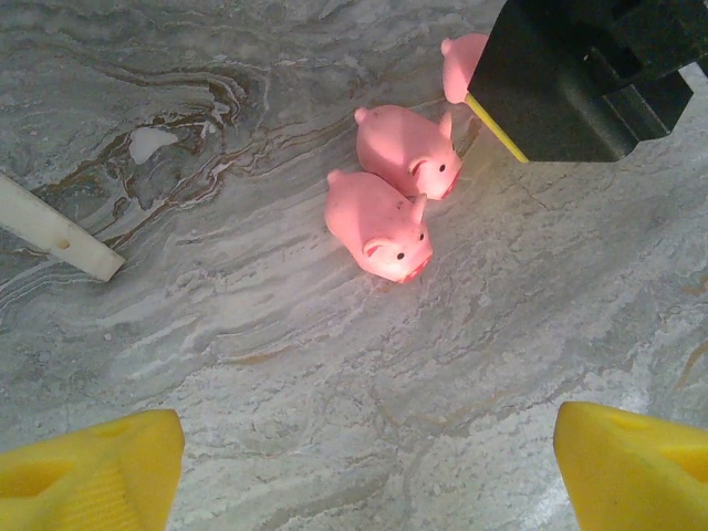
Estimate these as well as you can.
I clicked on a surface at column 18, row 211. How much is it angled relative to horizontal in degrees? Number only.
88
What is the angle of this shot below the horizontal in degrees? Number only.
71
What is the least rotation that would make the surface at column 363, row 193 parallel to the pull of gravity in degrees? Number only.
82
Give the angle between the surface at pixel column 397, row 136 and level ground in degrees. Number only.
9
